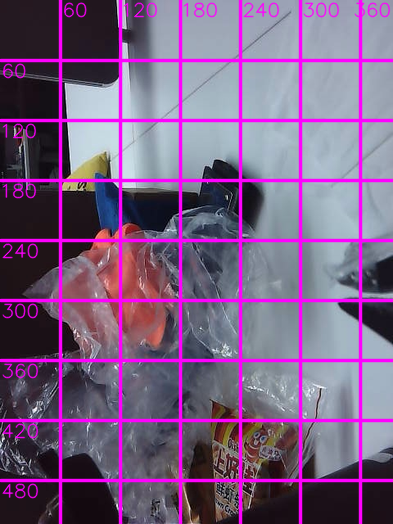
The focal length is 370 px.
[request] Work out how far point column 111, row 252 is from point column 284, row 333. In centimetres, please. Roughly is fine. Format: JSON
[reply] {"estimate_cm": 19}
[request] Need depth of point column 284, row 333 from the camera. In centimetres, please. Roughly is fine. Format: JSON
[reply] {"estimate_cm": 37}
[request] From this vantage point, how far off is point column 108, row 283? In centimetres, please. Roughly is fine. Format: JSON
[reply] {"estimate_cm": 37}
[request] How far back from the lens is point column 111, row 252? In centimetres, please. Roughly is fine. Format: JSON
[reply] {"estimate_cm": 38}
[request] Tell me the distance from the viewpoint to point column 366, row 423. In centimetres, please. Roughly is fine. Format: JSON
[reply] {"estimate_cm": 29}
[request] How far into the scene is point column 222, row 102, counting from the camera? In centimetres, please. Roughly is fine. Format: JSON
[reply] {"estimate_cm": 45}
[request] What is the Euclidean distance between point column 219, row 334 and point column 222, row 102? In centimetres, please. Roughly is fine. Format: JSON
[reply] {"estimate_cm": 28}
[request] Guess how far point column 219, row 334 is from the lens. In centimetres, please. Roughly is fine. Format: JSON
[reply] {"estimate_cm": 34}
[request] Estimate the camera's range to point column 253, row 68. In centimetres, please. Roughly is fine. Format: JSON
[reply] {"estimate_cm": 39}
